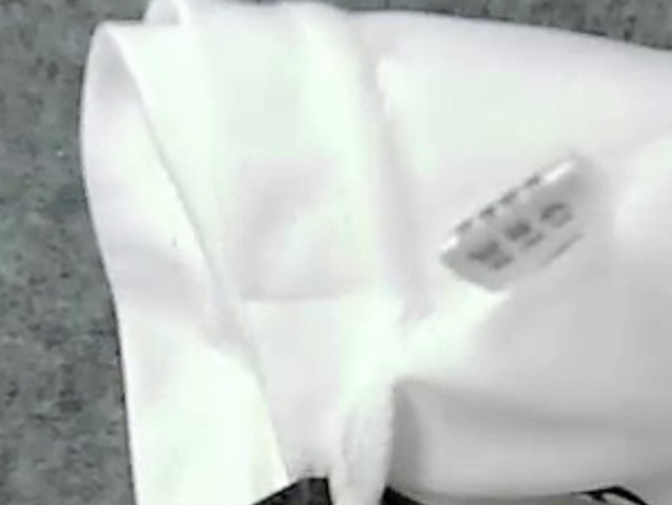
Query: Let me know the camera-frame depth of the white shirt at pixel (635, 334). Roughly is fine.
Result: Looks like 13 centimeters.
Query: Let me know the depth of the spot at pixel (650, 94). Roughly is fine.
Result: Looks like 13 centimeters.
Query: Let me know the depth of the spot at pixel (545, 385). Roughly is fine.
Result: Looks like 13 centimeters.
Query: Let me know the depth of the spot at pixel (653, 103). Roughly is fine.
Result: Looks like 13 centimeters.
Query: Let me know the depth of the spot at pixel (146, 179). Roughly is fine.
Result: Looks like 14 centimeters.
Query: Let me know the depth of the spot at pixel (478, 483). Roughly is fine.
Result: Looks like 13 centimeters.
